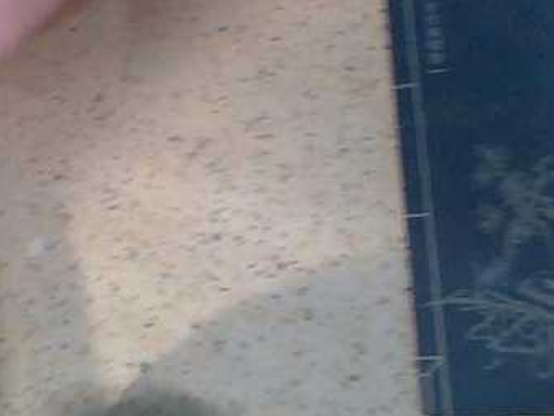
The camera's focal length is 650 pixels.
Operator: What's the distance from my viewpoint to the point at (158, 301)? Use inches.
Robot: The depth is 10.1 in.
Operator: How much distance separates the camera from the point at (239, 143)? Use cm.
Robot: 26.1 cm.
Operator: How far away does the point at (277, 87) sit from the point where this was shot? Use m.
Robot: Approximately 0.262 m.
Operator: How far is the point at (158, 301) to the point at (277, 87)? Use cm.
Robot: ~9.8 cm
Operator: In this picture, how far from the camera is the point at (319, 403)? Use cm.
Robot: 23.3 cm, roughly.
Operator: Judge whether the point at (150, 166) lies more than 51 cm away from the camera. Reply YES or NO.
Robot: NO
